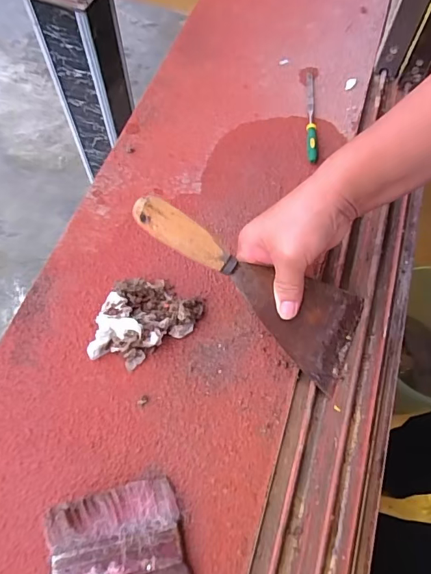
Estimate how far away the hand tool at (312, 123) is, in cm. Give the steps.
Opposite edges: (309, 71), (313, 164)
Actual size across the line of sight: about 11.1 cm
Size in the image = sqrt((313 - 309)^2 + (164 - 71)^2) = 93 px
Focal length: about 440 px
Depth = focal length * actual size / size in the image = 440 * 11.1 / 93 = 52.5 cm
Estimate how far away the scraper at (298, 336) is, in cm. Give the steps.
Opposite edges: (143, 196), (340, 373)
Actual size across the line of sight: about 21.5 cm
Size in the image = sqrt((340 - 143)^2 + (373 - 196)^2) = 265 px
Depth = focal length * actual size / size in the image = 440 * 21.5 / 265 = 35.7 cm
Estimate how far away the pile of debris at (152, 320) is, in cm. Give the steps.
Opposite edges: (96, 316), (203, 316)
Actual size across the line of sight: about 9.3 cm
Size in the image = 203 - 96 = 107 px
Depth = focal length * actual size / size in the image = 440 * 9.3 / 107 = 38.2 cm
